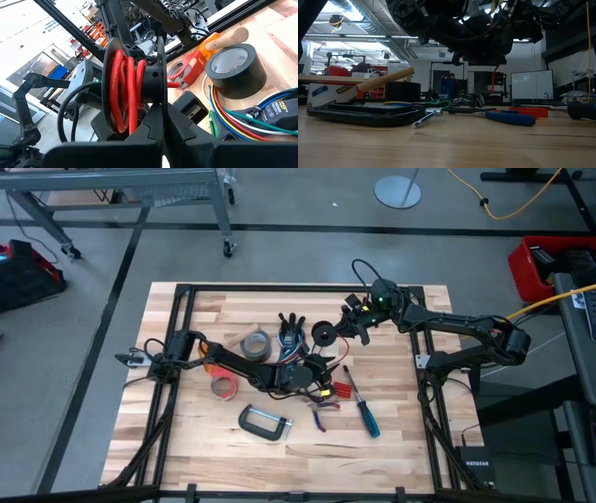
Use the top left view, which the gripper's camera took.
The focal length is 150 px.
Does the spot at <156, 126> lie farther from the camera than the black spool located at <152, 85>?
No
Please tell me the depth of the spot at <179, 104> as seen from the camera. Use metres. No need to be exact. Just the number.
0.19
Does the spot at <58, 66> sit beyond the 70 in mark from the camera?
Yes
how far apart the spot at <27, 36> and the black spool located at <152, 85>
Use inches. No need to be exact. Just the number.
215
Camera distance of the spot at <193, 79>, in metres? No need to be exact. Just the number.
0.47
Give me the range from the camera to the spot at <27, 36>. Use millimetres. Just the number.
4174
